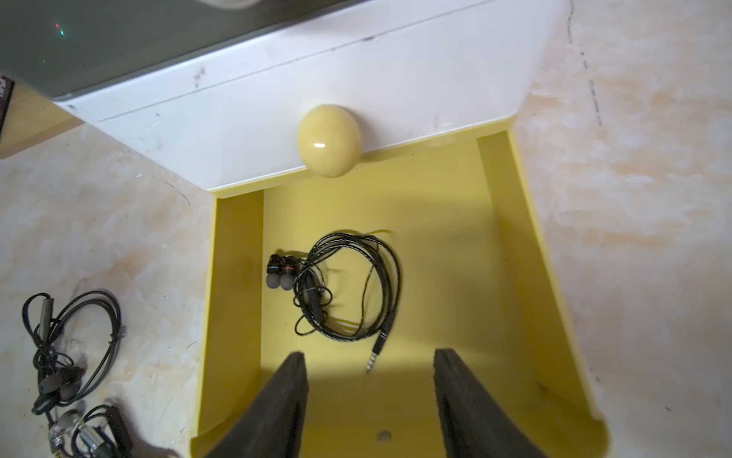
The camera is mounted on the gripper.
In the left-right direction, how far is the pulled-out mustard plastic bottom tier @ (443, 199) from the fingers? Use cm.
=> Estimate: 5.7cm right.
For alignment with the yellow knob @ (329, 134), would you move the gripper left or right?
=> The yellow knob @ (329, 134)? left.
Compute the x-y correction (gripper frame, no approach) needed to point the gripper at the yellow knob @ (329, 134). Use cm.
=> Go 1.7cm left and 7.2cm up.
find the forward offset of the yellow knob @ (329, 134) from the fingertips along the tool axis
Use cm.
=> Approximately 4.8cm.
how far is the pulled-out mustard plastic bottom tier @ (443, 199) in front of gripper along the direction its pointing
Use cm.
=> 12.6cm in the pointing direction.
